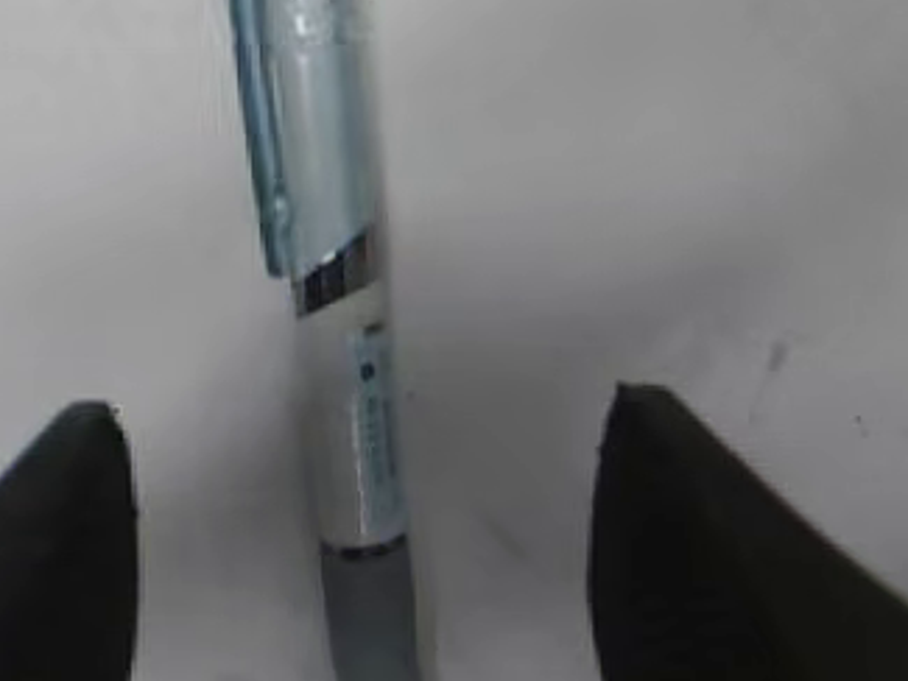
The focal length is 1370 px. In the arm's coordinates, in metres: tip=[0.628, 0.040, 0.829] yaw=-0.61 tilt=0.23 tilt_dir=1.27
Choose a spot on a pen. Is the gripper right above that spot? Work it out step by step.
Pen: pixel (333, 325)
Going straight down, the gripper lands at: (386, 356)
Offset right in the image ≈ -0.006 m
Offset up in the image ≈ 0.004 m
Image right, in the arm's axes = (cos(yaw), sin(yaw)) = (cos(-0.61), sin(-0.61)) = (0.820, -0.573)
Image up, in the arm's axes = (-sin(yaw), cos(yaw)) = (0.573, 0.820)
Move = offset right × image right + offset up × image up = -0.006 × (0.820, -0.573) + 0.004 × (0.573, 0.820) = (-0.003, 0.007) m
Goal = tip + move = (0.628, 0.040) + (-0.003, 0.007) = (0.625, 0.047) m
Distance to move = √((-0.003)² + 0.007²) = 0.008 m
Lined up (within 0.02 m)? 0.008 < 0.02, so yes
